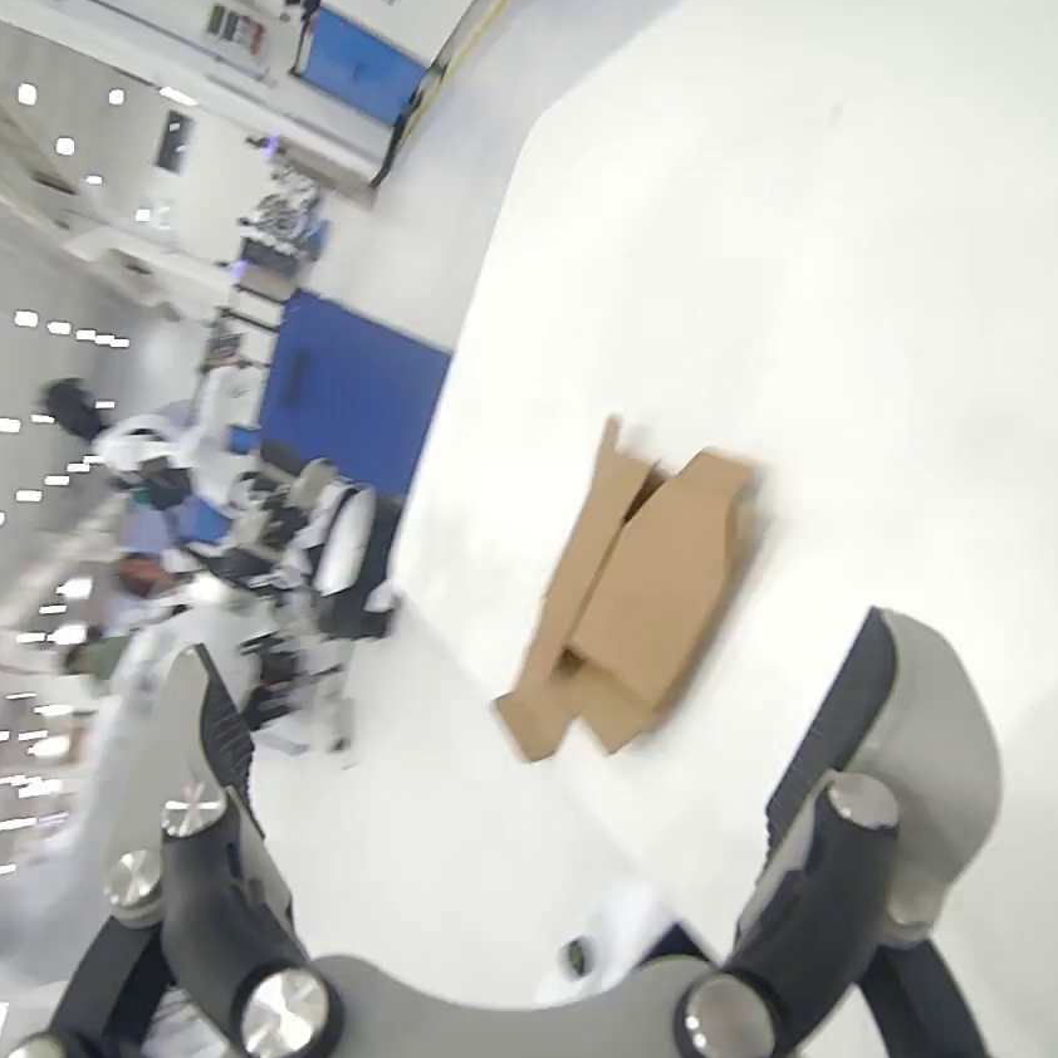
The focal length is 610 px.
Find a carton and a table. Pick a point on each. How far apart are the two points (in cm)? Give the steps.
Carton: at (638, 593), depth ≈ 33.8 cm
Table: at (871, 228), depth ≈ 28.5 cm
Gap in the image plane ≈ 20.2 cm
Depth gap = 33.8 − 28.5 = 5.3 cm
Straight-line distance = √(gap in the image plane² + depth gap²) = √(20.2² + 5.3²) = 20.9 cm
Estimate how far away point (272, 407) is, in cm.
146.8
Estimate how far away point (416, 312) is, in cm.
362.7
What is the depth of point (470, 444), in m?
0.652
